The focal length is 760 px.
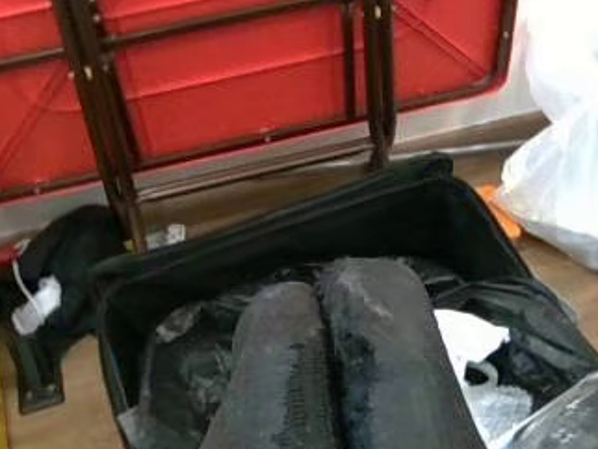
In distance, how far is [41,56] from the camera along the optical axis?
96.5 cm

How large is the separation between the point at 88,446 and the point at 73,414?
0.060 m

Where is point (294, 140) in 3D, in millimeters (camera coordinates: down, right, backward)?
(-134, -5, -1176)

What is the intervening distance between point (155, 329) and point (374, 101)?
0.458 m

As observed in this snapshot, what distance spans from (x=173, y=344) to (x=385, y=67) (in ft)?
1.571

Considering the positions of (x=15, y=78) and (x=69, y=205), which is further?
(x=69, y=205)

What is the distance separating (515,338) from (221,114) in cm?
52.9

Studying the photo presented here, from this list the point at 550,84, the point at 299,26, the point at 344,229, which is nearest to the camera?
the point at 344,229

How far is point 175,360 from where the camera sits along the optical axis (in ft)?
2.791

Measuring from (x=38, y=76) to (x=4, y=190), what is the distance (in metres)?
0.197

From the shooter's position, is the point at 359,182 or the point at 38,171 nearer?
the point at 359,182

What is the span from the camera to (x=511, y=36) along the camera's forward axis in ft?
3.756

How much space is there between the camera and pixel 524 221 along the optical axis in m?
1.187

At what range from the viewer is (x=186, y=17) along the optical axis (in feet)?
3.244

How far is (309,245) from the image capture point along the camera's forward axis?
91.4 cm

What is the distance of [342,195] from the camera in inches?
35.30

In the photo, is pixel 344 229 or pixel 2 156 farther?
pixel 2 156

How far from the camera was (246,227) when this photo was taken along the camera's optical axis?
2.864ft

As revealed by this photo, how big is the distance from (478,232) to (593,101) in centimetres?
36.4

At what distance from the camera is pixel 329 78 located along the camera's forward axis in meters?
1.112

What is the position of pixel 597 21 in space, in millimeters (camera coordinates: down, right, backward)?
(-349, 512, -1268)

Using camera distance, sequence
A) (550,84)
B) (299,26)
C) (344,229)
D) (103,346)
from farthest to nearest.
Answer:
1. (550,84)
2. (299,26)
3. (344,229)
4. (103,346)

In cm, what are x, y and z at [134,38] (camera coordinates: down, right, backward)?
(-24.9, -21.7, -97.8)
